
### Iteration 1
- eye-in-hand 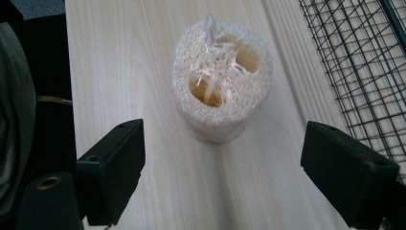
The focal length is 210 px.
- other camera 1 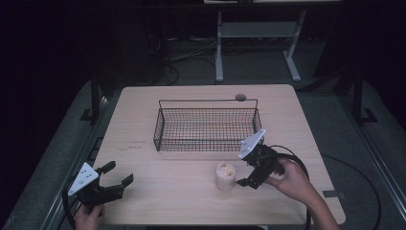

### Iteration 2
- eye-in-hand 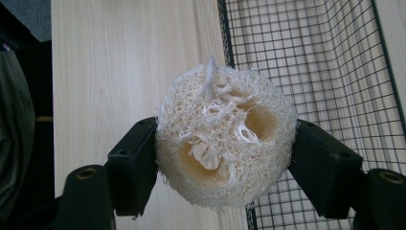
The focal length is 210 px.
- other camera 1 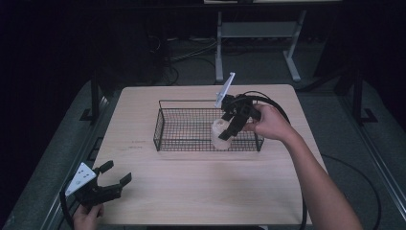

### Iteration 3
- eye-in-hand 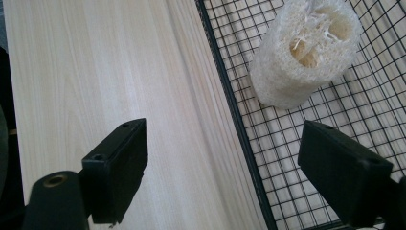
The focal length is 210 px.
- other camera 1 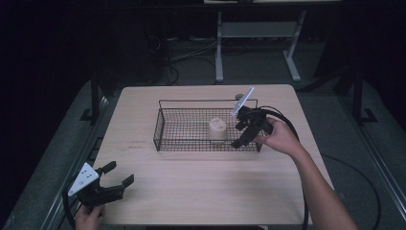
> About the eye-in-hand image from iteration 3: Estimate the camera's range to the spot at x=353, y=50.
About 14.0 cm.
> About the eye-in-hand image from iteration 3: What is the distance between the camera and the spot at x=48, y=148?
The depth is 23.4 cm.
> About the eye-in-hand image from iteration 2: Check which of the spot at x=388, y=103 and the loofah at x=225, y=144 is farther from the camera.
Probably the spot at x=388, y=103.
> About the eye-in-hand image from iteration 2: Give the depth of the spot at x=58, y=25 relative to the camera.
Looks like 30.5 cm.
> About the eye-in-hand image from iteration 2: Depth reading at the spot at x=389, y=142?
Looks like 25.7 cm.
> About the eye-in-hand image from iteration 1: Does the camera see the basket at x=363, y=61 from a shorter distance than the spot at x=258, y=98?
no
